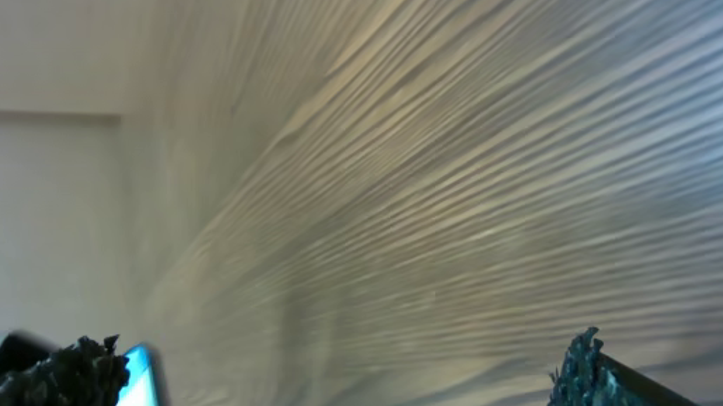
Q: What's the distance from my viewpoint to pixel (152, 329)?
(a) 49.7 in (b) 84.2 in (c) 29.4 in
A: (c) 29.4 in
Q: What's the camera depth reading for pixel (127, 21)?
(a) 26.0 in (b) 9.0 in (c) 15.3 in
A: (a) 26.0 in
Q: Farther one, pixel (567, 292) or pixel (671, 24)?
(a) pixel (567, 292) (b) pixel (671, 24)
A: (a) pixel (567, 292)
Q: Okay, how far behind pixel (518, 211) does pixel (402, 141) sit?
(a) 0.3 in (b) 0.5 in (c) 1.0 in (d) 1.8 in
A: (d) 1.8 in
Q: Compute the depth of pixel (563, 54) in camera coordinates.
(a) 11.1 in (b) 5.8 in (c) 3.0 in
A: (b) 5.8 in
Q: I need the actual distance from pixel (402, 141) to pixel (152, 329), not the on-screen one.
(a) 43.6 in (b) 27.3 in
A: (b) 27.3 in
